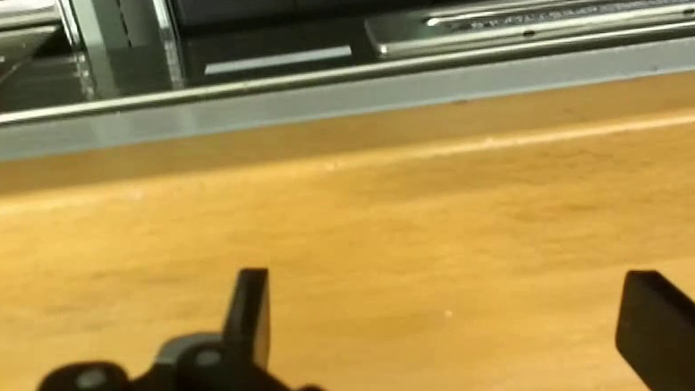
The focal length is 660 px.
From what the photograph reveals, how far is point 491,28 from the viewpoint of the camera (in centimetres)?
29.4

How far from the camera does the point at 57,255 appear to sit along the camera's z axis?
0.719 feet

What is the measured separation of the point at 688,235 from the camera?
23.8cm

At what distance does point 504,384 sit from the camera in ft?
0.87

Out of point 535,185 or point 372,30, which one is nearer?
point 535,185

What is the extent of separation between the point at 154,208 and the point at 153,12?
8.28 inches

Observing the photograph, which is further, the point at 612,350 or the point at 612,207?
the point at 612,350

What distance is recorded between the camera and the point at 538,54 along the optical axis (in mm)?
281

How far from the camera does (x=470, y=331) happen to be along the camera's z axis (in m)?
0.25

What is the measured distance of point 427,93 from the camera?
0.25 meters

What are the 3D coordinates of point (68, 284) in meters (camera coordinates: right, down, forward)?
(-0.097, 0.031, 0.225)

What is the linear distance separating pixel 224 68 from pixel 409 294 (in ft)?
0.45

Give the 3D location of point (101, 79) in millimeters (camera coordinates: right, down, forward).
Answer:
(-117, -56, 309)

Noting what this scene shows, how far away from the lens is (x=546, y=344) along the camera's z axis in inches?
10.12

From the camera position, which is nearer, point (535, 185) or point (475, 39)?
point (535, 185)

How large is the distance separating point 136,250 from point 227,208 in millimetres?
36

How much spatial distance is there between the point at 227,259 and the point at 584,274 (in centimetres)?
12.9

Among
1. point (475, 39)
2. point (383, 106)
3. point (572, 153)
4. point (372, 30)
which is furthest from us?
point (372, 30)

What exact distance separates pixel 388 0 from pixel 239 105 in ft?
0.52

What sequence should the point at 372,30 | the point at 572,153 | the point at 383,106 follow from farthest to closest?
the point at 372,30 > the point at 383,106 > the point at 572,153

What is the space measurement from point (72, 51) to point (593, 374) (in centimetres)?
33.5

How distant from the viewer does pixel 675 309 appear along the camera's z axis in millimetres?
138

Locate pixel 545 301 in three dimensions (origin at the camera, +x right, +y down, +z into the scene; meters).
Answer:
(0.073, 0.039, 0.247)
